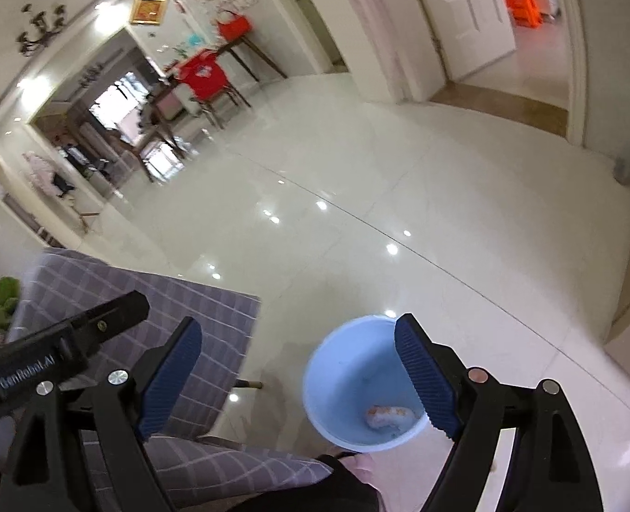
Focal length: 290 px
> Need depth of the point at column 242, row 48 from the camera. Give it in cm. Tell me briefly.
Looks like 285.4 cm.
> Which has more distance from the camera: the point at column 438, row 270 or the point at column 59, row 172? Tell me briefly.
The point at column 59, row 172.
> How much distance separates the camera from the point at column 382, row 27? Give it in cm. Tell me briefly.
Around 106.1 cm.
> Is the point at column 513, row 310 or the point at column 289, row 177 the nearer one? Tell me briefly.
It's the point at column 513, row 310.
